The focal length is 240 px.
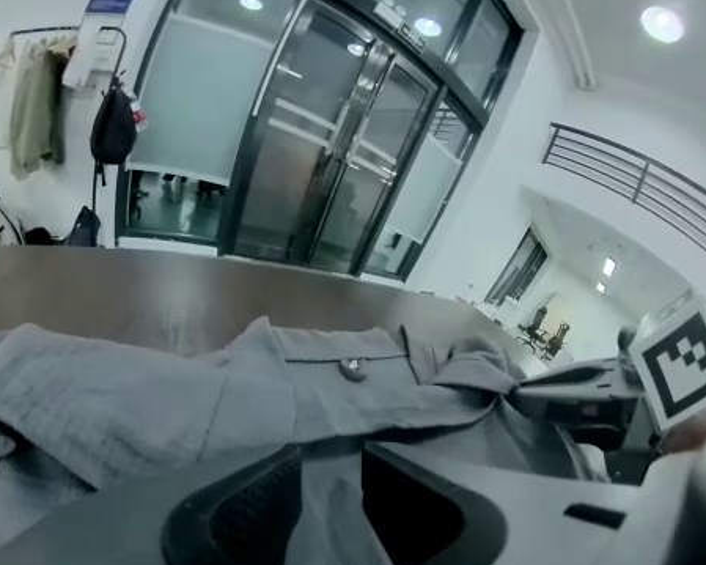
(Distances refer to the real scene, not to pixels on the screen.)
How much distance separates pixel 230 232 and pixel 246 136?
82.5 cm

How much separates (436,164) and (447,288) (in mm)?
1829

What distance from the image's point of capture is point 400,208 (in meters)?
2.917

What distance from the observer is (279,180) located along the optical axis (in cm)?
205.7

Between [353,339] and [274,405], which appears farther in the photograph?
[353,339]

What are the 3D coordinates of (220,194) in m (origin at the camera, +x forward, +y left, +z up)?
(1.875, 1.118, 0.805)

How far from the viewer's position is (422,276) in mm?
3329

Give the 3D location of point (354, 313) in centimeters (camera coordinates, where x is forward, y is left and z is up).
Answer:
(31.2, -0.2, -4.1)

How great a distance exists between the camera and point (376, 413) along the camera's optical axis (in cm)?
16.0

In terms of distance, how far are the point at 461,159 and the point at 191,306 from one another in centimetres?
363.8

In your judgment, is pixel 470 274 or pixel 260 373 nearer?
pixel 260 373

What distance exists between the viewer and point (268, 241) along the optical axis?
2.297 meters

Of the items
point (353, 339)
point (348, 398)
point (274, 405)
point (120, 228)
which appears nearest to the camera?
point (274, 405)

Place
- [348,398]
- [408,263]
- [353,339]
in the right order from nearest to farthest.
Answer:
[348,398] → [353,339] → [408,263]

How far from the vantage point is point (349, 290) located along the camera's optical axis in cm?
38.3

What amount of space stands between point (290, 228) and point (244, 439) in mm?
2399

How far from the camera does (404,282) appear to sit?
3.525m

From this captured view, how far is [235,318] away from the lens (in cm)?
20.6

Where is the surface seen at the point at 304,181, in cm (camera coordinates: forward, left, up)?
(217.9, 43.9, 95.7)

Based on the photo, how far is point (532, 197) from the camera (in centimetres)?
369.0

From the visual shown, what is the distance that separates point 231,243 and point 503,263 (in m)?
4.647

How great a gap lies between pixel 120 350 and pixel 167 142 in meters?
2.155
